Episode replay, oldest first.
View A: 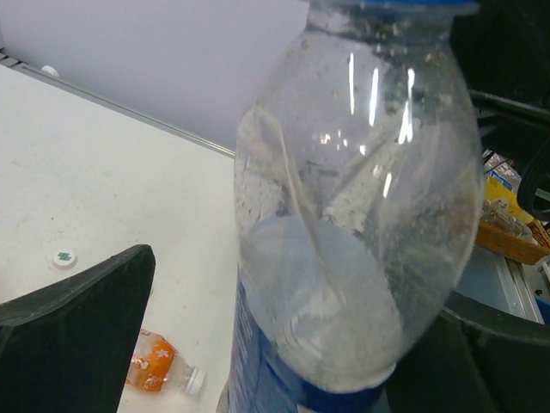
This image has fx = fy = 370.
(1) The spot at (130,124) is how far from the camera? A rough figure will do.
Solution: Approximately 78cm.
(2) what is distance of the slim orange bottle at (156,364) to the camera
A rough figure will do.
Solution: It's 43cm away.
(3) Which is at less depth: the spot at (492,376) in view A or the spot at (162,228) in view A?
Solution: Looks like the spot at (492,376) in view A.
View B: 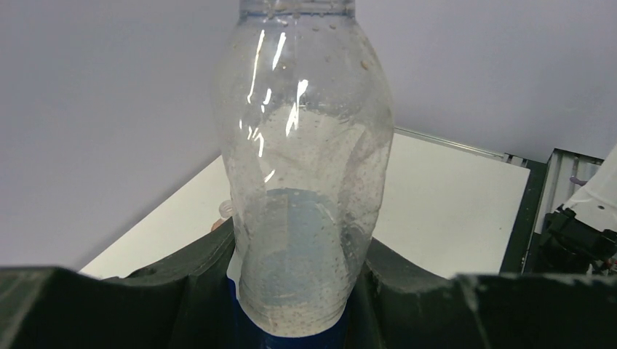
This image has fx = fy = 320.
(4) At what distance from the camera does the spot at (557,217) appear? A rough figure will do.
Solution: Roughly 45cm.
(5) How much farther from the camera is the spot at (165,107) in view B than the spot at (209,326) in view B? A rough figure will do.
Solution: Close to 62cm.
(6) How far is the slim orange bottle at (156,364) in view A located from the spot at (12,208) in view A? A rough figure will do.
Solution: Around 35cm.
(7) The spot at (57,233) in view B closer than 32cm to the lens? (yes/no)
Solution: no
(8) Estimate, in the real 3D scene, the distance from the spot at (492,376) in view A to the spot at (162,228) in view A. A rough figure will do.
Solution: Roughly 61cm in a straight line.
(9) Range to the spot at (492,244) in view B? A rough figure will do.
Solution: It's roughly 58cm from the lens.
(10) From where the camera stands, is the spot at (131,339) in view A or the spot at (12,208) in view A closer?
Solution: The spot at (131,339) in view A, it seems.
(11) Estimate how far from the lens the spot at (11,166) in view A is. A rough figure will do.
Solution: About 61cm from the camera.
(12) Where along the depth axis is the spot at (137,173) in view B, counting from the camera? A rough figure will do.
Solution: 69cm, roughly.
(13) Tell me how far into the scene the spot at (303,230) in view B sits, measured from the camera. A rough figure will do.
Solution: It's roughly 7cm from the lens.
